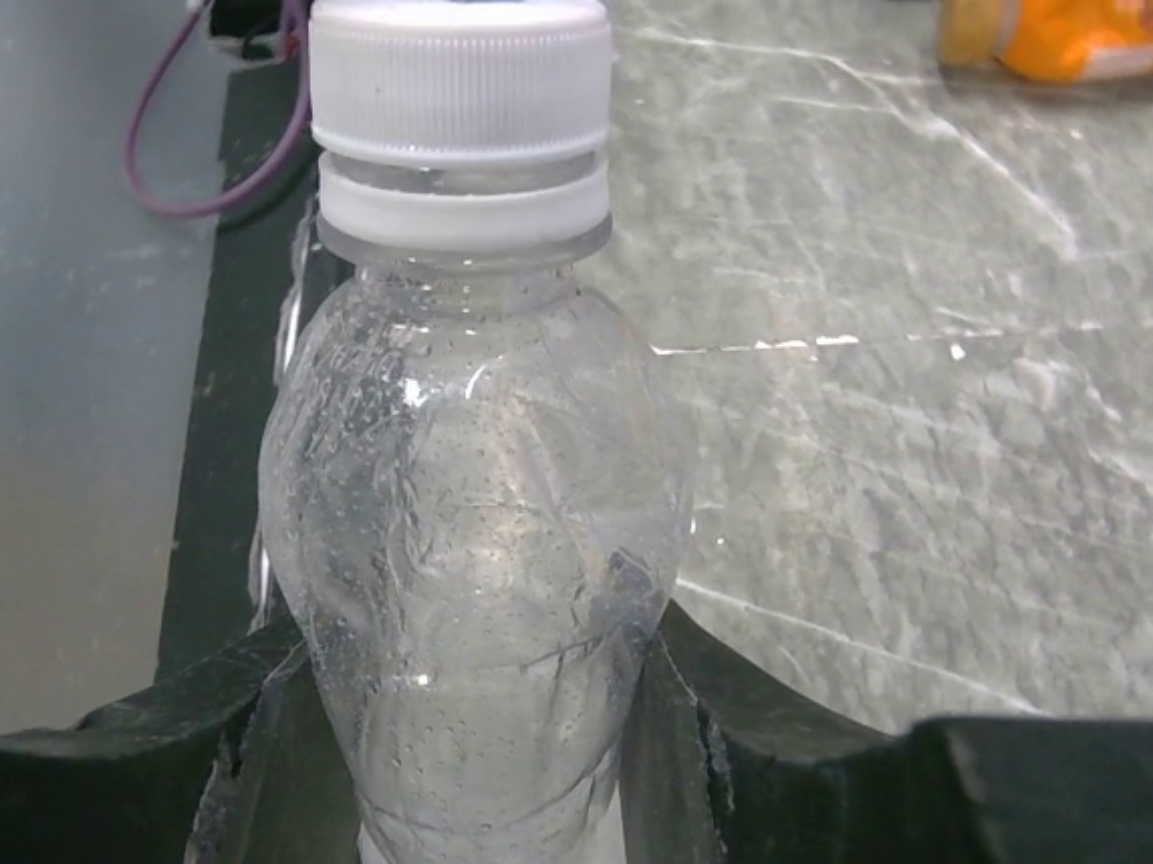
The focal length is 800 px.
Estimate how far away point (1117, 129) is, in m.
0.369
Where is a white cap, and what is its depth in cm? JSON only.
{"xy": [448, 85], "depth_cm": 6.7}
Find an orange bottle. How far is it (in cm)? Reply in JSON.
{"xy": [1057, 41], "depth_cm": 35.4}
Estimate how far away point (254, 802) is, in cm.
7.8
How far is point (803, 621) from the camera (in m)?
0.331
